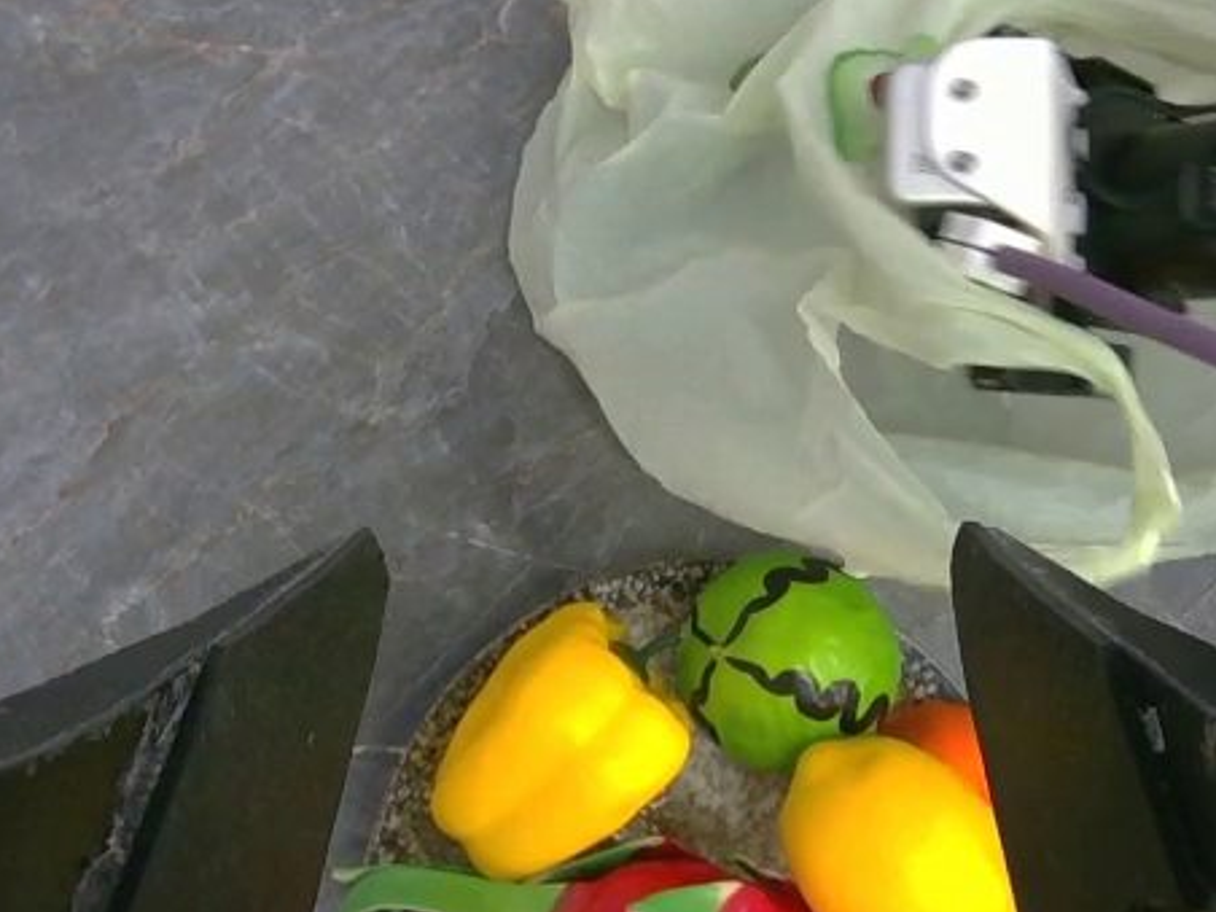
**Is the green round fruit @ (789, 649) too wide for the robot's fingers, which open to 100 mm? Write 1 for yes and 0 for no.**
0

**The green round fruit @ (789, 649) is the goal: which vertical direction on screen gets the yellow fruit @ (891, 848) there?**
up

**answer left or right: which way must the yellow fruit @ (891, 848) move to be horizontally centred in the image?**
left

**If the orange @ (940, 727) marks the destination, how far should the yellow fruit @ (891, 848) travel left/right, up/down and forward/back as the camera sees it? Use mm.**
34 mm to the right; 17 mm up; 73 mm forward

